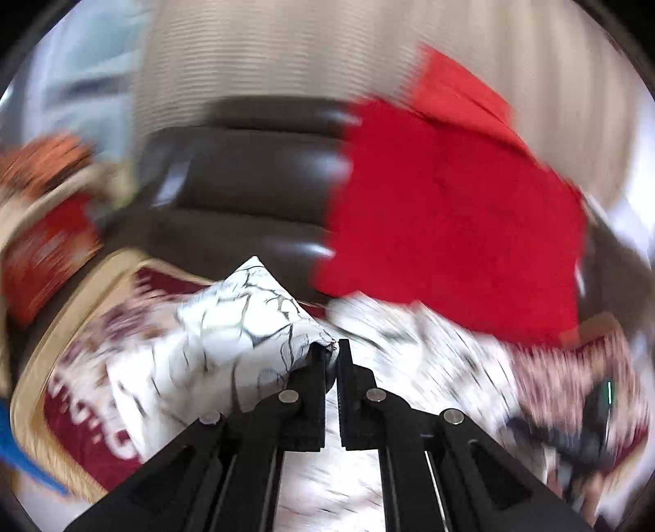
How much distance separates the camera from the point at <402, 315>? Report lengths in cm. around 46.9 cm
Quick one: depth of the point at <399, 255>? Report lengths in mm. around 508 mm
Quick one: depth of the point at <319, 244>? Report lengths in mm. around 509 mm
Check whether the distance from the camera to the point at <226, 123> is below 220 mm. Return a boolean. false
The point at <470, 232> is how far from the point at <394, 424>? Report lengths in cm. around 56.9 cm
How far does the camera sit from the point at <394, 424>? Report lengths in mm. around 63 mm
